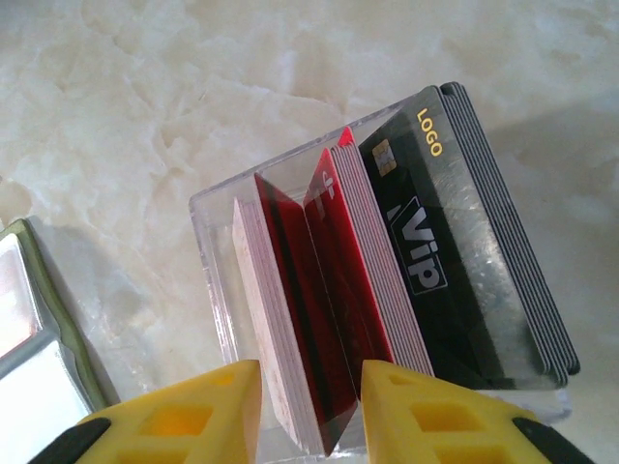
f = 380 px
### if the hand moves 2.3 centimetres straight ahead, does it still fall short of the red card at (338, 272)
yes

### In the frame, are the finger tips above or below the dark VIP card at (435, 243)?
below

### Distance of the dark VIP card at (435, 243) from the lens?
approximately 11.6 centimetres

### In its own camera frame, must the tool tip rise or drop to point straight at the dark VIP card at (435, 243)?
up

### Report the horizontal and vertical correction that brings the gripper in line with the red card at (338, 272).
0.9 centimetres to the right and 0.7 centimetres up

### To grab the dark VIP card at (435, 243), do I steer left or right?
right

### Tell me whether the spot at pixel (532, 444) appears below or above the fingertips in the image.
below

